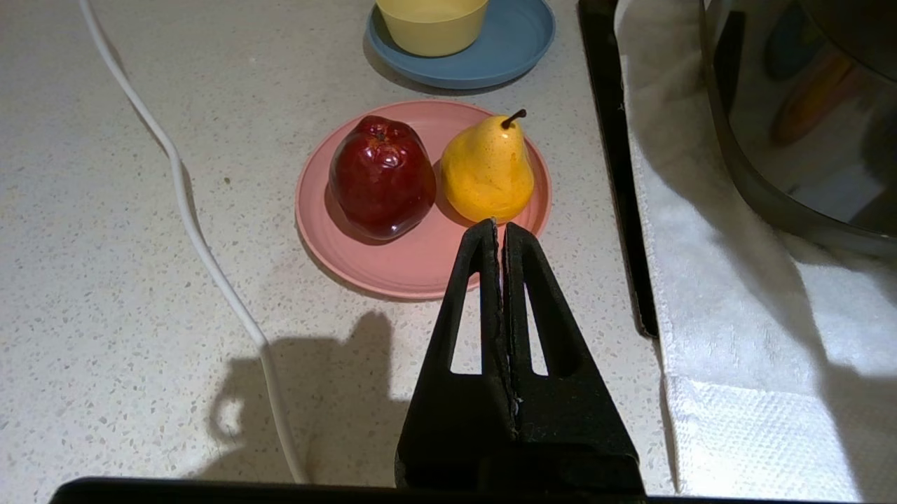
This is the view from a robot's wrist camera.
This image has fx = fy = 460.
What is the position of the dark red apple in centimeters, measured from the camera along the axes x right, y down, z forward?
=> (-4.1, -5.5, 27.8)
